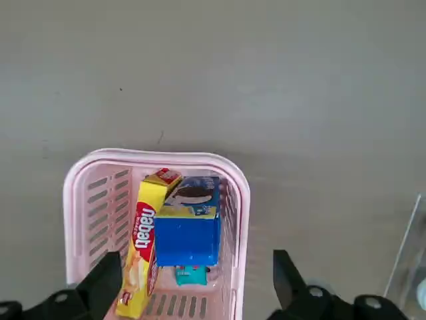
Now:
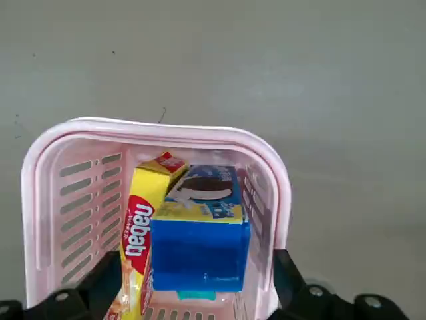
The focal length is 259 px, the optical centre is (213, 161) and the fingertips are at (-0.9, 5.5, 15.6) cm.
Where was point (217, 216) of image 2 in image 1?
[198, 214]
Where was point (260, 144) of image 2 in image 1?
[228, 164]
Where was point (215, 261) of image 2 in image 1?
[197, 243]
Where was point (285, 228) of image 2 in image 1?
[247, 221]
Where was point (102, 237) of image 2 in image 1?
[116, 234]
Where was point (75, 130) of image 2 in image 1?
[98, 158]
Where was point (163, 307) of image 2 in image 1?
[165, 292]
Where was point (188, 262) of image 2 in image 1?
[179, 245]
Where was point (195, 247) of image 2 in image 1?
[184, 235]
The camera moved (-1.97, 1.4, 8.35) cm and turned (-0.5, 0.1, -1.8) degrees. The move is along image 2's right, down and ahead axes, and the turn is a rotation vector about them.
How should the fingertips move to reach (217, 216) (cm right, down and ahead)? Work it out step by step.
In image 1: (198, 214)
Lens distortion: small
Corrected for the turn = (198, 214) rotated by (0.5, -0.1, 1.8) degrees = (196, 211)
Disparity in x = 196 - 217 = -21 px
Pixels from centre = 196 - 213 = -17 px
Depth = (focal length × move right - pixels from centre × move ahead) / disparity = (259 × (-1.97) - (-17) × 8.35) / (-21) = (-510.23 - (-141.95)) / (-21) = -368.28 / (-21) = 17.5 cm
Right of the camera = (x - centre x) × depth / focal length = (217 - 213) × 17.5 / 259 = 0.3 cm
Down from the camera = (y - centre y) × depth / focal length = (216 - 161) × 17.5 / 259 = 3.7 cm
From the fingertips = (right, down, depth) - fingertips = (0.3, 3.7, 17.5) - (-0.9, 5.5, 15.6) = (1.2, -1.8, 1.9) cm
Would the fingertips close on that exact spot? no
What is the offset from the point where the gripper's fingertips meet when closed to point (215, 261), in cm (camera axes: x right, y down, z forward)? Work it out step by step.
In image 1: (197, 243)
Lens distortion: small
Corrected for the turn = (197, 243) rotated by (0.5, -0.1, 1.8) degrees = (194, 240)
Disparity in x = 194 - 215 = -21 px
Pixels from centre = 194 - 213 = -19 px
Depth = (focal length × move right - pixels from centre × move ahead) / disparity = (259 × (-1.97) - (-19) × 8.35) / (-21) = (-510.23 - (-158.65)) / (-21) = -351.58 / (-21) = 16.7 cm
Right of the camera = (x - centre x) × depth / focal length = (215 - 213) × 16.7 / 259 = 0.1 cm
Down from the camera = (y - centre y) × depth / focal length = (261 - 161) × 16.7 / 259 = 6.4 cm
From the fingertips = (right, down, depth) - fingertips = (0.1, 6.4, 16.7) - (-0.9, 5.5, 15.6) = (1.0, 0.9, 1.1) cm
Would the fingertips close on that exact spot? maybe
